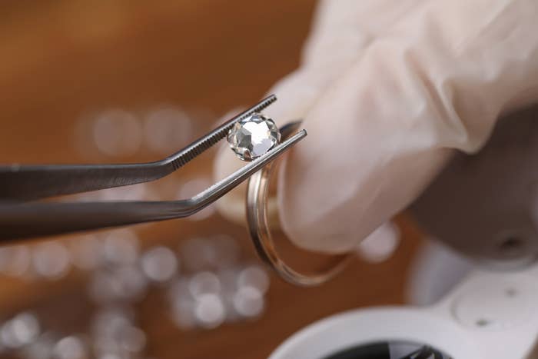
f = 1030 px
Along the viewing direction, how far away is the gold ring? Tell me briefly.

The z-distance from the camera to the gold ring is 5.1 inches.

